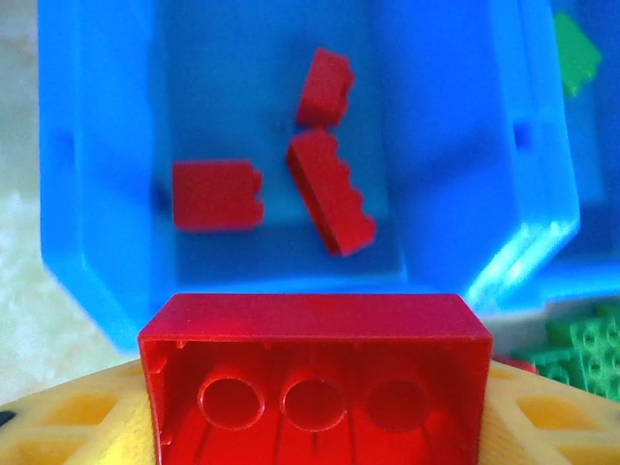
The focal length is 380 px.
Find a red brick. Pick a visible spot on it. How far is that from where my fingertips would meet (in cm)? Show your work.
Where the fingertips would meet: at (314, 351), depth ≈ 9.5 cm
Red brick: at (315, 378), depth ≈ 6.7 cm
Ahead = object depth - fingertip depth = 6.7 - 9.5 = -2.8 cm
Right of the fingertips ≈ 0.0 cm
Down from the fingertips ≈ -0.4 cm
Distance = √(ahead² + right² + down²) = √((-2.8)² + 0.0² + (-0.4)²) = 2.8 cm
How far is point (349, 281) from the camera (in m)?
0.222
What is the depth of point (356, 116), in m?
0.231
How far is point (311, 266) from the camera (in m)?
0.220
